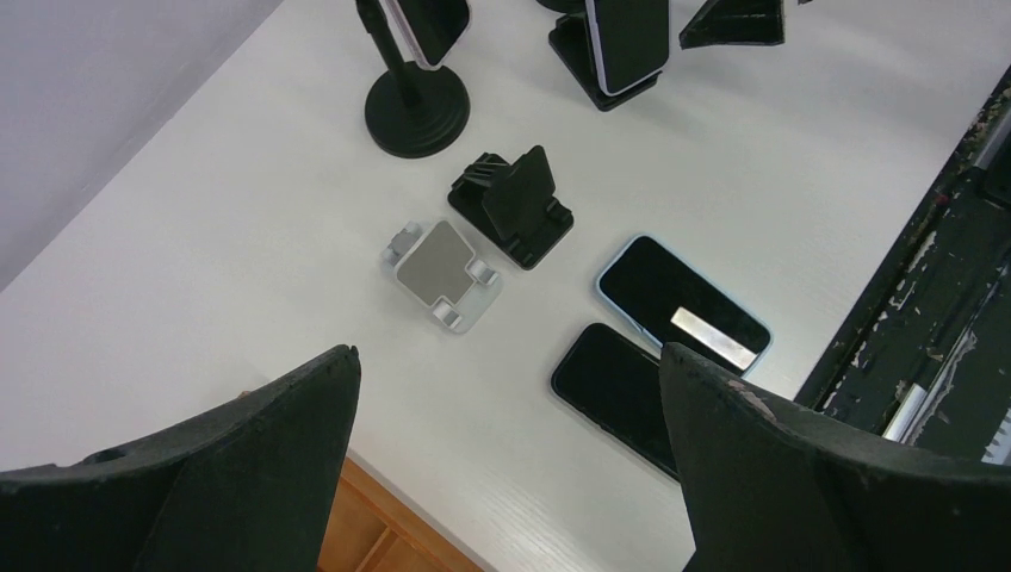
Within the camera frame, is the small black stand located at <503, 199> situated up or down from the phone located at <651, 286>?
Up
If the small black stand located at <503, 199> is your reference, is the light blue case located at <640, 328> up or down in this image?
Down
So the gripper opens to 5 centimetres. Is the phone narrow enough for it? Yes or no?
No
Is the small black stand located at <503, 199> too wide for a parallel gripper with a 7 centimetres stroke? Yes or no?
Yes
